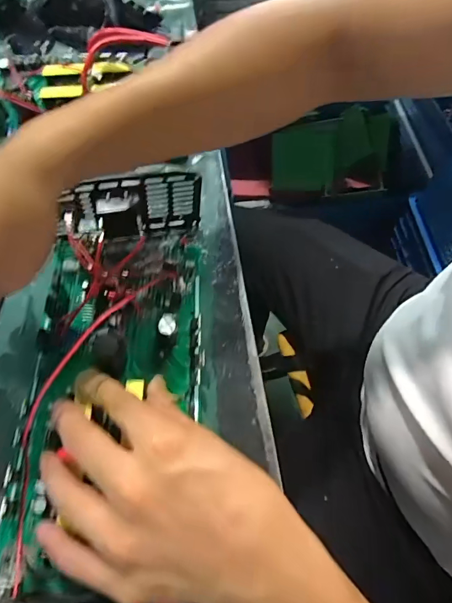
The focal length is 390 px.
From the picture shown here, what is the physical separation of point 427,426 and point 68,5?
573 mm

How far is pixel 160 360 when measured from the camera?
308 millimetres

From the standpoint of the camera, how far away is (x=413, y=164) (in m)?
1.092

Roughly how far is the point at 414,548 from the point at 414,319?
0.810 ft

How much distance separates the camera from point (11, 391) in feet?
0.965

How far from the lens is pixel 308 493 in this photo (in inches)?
18.56

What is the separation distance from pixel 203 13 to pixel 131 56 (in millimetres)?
204

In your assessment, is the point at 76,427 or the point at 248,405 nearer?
the point at 76,427

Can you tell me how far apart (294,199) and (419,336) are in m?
0.769

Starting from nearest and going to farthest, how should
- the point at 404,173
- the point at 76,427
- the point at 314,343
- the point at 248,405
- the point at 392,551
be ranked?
the point at 76,427 → the point at 248,405 → the point at 392,551 → the point at 314,343 → the point at 404,173

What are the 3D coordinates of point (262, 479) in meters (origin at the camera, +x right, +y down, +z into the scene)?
(0.018, 0.091, 0.216)

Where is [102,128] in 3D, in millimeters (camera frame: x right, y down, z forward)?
(-69, -96, 202)

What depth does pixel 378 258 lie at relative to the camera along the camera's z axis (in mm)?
571

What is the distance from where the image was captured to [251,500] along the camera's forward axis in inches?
8.11

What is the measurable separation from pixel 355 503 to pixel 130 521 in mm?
349

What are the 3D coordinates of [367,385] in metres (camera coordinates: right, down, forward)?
(0.148, 0.085, 0.433)

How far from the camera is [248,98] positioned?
0.247 metres

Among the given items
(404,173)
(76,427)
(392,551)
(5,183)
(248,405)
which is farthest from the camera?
(404,173)

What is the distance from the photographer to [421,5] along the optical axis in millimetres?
235

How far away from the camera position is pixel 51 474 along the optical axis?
23.2 centimetres

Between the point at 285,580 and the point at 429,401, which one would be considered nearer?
the point at 285,580

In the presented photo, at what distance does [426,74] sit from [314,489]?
42.3 cm

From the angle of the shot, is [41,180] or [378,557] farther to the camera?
[378,557]
